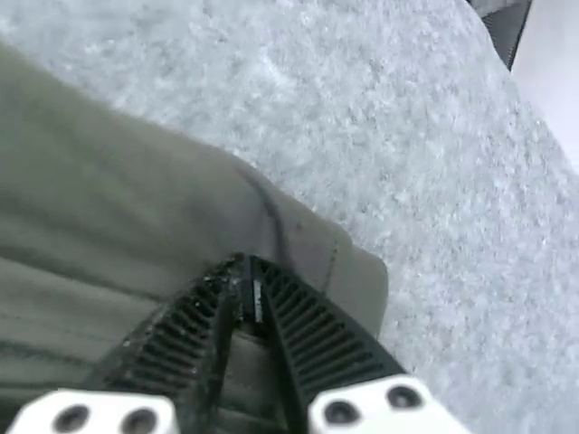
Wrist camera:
distance from camera to the spot at pixel (551, 18) in centimetres? Answer in a sentence.
It's 68.9 centimetres away.
Determine whether the spot at pixel (280, 295) or the spot at pixel (345, 180) is closer to the camera. Tell me briefly.
Looks like the spot at pixel (280, 295).
Along the viewing direction, how far away is the spot at pixel (380, 323) in centimetres? Tell me briefly.
About 14.0 centimetres from the camera.
How far would I have to move to get from the spot at pixel (280, 295) to the spot at pixel (356, 283) in a straight line in centimetres? Tell me briefly.
Best guess: 3.5 centimetres.
Find the distance between the spot at pixel (137, 217) and the camera. Use centimetres. Answer in a sentence.
I'd estimate 10.4 centimetres.
